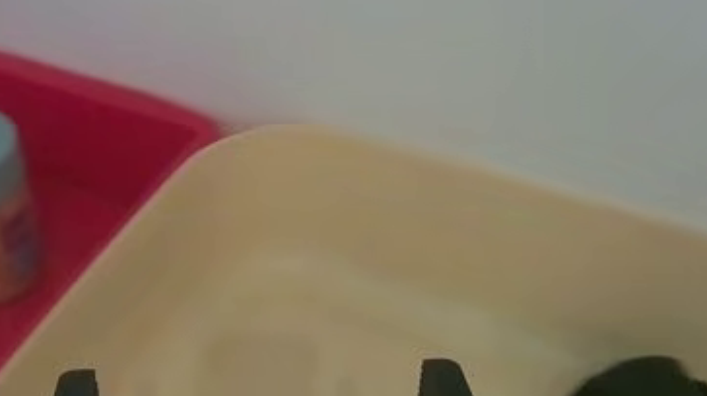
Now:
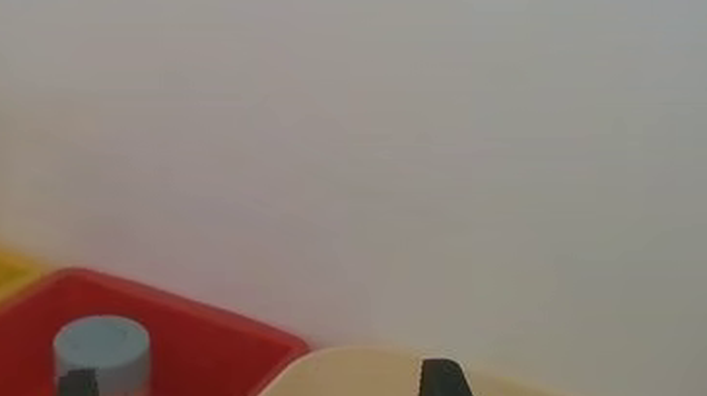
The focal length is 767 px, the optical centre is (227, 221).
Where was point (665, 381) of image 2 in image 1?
[637, 158]
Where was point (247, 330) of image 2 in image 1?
[142, 112]
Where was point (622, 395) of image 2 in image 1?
[584, 174]
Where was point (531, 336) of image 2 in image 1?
[479, 107]
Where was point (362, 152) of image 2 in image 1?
out of view
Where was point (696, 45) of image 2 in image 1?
out of view
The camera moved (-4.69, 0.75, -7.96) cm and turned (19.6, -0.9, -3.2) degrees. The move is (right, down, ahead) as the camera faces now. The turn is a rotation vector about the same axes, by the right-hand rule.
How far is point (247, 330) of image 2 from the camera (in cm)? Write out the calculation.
Same point in image 1: (142, 112)
Lens distortion: small
Corrected for the turn = (142, 112) rotated by (-19.6, 0.9, 3.2) degrees = (152, 373)
Shift in x = 152 - 247 = -95 px
Pixels from centre = 152 - 227 = -75 px
Depth = (focal length × move right - pixels from centre × move ahead) / shift = (767 × (-4.69) - (-75) × (-7.96)) / (-95) = (-3597.23 - 597) / (-95) = -4194.23 / (-95) = 44.1 cm
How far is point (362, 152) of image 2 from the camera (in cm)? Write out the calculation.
Same point in image 1: out of view, so can't triangulate
Depth ≈ 40.1 cm
